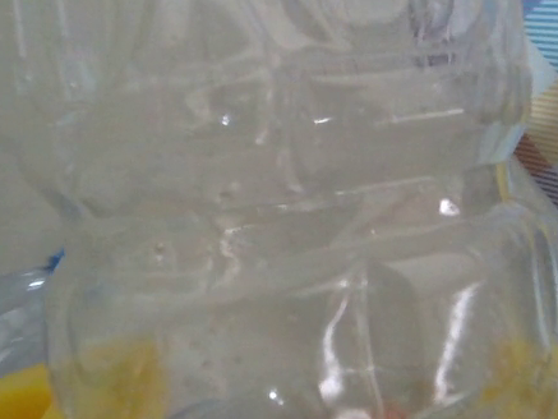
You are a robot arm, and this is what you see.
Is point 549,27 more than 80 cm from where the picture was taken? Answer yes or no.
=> No.
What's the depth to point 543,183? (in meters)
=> 0.673 m.
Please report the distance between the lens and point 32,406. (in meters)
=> 0.073 m.
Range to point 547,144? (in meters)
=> 0.644 m.
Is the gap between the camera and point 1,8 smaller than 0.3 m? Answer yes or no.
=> No.
